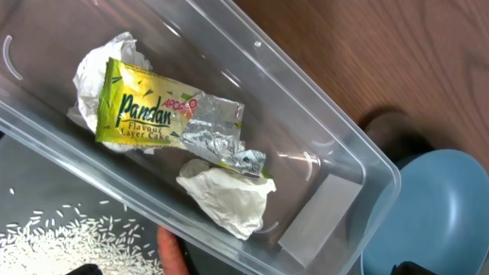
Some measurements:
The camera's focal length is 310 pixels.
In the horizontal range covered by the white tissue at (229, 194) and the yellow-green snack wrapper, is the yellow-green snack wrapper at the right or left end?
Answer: left
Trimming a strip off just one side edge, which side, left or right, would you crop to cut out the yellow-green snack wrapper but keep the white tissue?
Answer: left
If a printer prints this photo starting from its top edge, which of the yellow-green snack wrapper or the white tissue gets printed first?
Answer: the yellow-green snack wrapper
